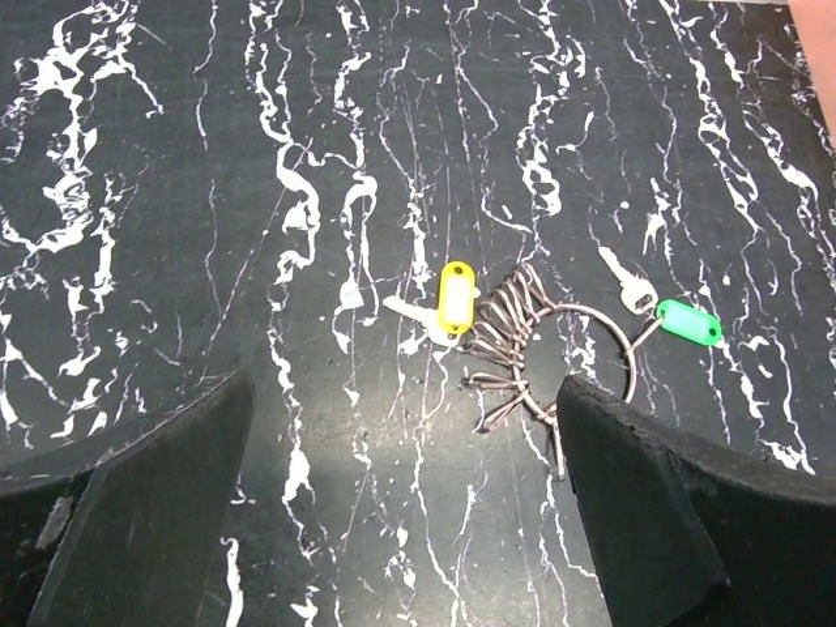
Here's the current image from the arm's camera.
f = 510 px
If this photo were printed on clear film and viewed from the front, would the green key at pixel <683, 320> be on the left or right of the silver key at pixel <427, 316>?
right
If a robot misplaced the green key at pixel <683, 320> onto the silver key at pixel <427, 316>'s location, which direction in the image fixes it, left or right?
right
